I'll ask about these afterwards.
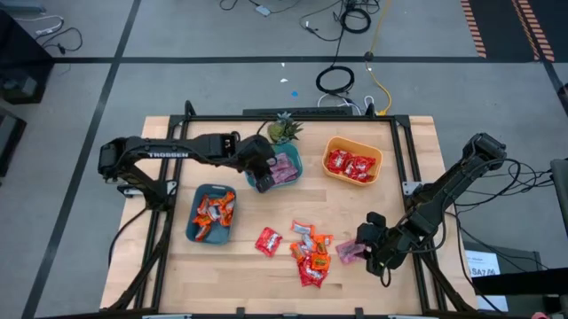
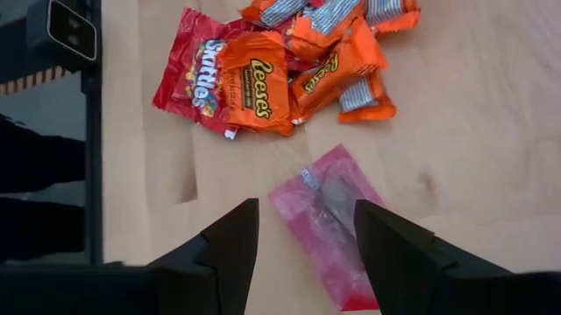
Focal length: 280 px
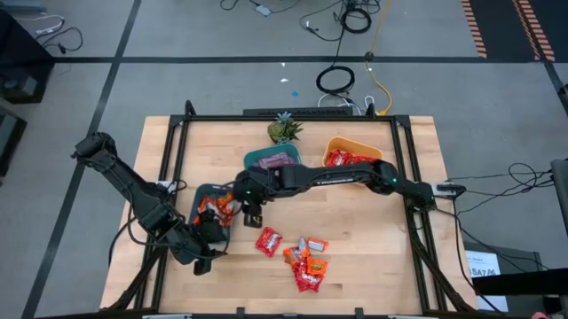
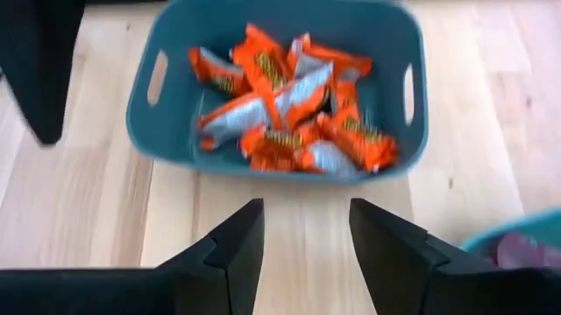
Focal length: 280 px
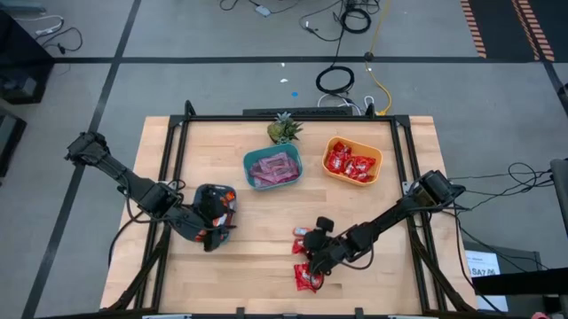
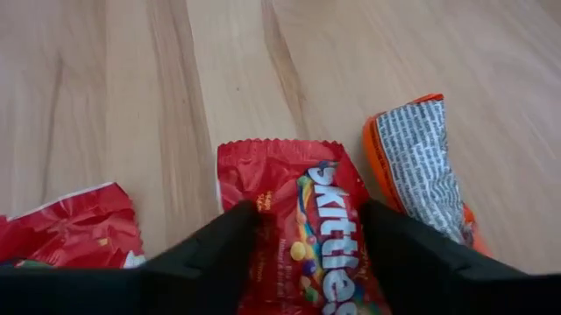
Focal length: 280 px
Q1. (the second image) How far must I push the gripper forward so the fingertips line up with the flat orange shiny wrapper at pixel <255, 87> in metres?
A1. 0.126

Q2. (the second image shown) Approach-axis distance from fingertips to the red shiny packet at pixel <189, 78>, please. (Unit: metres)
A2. 0.138

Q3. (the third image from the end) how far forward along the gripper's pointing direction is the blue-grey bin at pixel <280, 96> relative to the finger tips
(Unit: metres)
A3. 0.155

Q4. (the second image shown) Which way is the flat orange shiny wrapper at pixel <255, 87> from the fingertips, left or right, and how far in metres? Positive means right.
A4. -0.032

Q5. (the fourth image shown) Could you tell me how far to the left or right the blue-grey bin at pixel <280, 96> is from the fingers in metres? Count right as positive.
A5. -0.013

